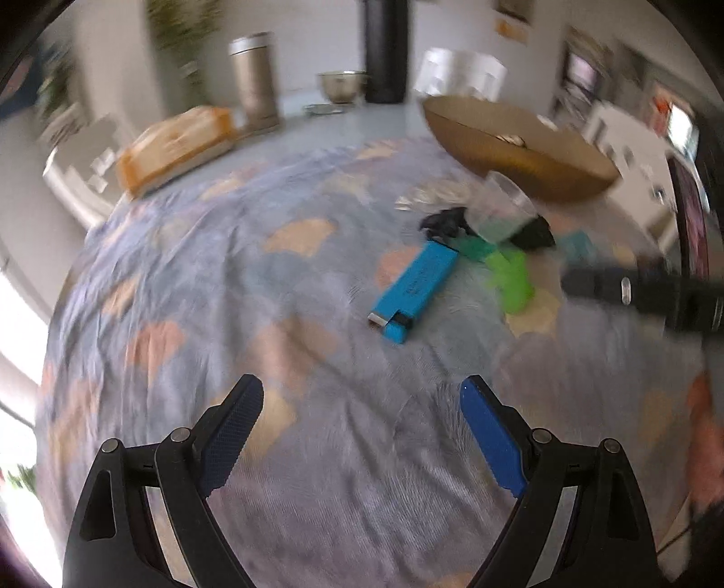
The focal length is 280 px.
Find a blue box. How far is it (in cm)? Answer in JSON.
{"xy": [414, 289], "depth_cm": 16.0}
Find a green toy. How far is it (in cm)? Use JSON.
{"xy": [512, 282], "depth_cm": 14.9}
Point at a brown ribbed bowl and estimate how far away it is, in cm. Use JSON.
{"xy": [521, 167], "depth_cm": 18.8}
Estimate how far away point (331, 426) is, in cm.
12.3
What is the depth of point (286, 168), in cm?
28.7
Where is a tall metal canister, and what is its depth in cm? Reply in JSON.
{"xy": [256, 77], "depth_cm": 32.4}
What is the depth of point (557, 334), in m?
0.149
